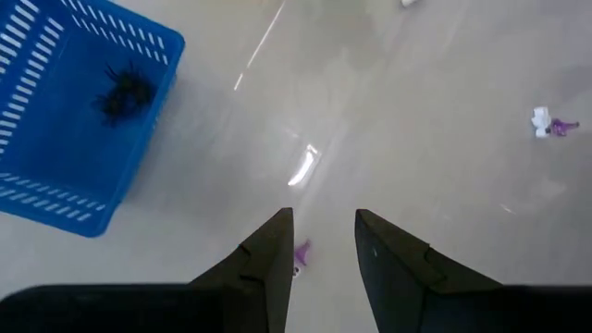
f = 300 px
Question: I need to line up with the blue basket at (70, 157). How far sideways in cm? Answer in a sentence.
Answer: The horizontal offset in the image from the tool tip to the blue basket at (70, 157) is 19.7 centimetres left.

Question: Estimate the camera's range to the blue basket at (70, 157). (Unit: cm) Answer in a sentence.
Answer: The depth at the blue basket at (70, 157) is 24.2 centimetres.

